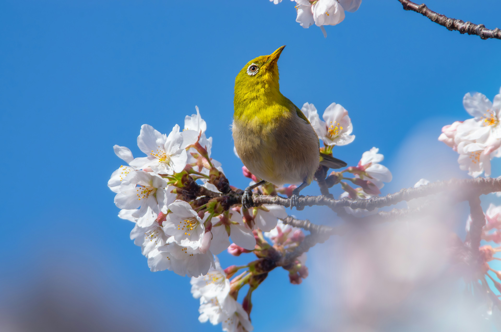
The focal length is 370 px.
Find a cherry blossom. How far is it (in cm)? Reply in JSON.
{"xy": [180, 259], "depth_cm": 17.7}
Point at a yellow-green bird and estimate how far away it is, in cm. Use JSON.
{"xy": [274, 131], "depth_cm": 22.2}
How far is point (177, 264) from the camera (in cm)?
17.7
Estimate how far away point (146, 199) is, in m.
0.176
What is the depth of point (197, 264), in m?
0.177
